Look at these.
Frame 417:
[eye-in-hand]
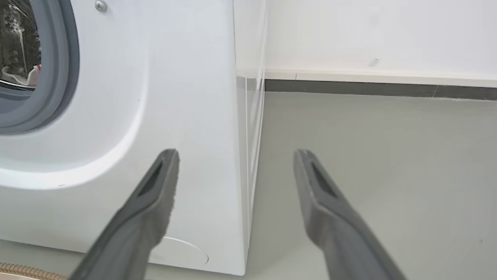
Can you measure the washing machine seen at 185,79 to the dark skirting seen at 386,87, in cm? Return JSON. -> {"result_cm": 78.2}
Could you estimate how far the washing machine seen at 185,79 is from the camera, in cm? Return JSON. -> {"result_cm": 22.7}
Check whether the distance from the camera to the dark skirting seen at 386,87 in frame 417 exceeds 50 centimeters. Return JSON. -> {"result": true}
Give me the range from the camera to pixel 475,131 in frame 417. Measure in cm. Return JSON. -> {"result_cm": 76.7}
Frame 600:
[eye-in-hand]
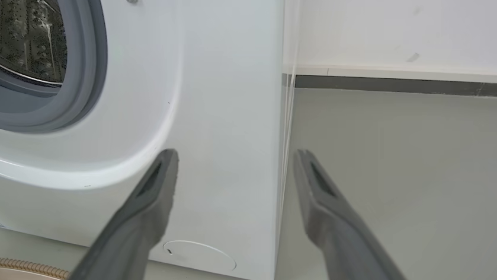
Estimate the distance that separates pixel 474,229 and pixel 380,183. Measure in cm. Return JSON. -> {"result_cm": 17.5}
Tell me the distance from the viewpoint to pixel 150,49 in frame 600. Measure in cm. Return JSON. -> {"result_cm": 21.7}
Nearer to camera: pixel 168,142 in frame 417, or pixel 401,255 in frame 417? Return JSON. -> {"result": "pixel 168,142 in frame 417"}
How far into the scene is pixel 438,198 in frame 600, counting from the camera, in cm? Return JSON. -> {"result_cm": 59.3}
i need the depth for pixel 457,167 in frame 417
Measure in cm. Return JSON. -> {"result_cm": 68.4}
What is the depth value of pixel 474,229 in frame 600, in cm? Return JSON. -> {"result_cm": 54.2}
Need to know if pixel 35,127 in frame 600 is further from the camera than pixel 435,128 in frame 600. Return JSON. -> {"result": false}
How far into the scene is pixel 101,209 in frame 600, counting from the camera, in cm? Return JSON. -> {"result_cm": 38.3}
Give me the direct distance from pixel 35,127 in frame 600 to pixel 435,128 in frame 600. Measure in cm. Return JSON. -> {"result_cm": 80.6}
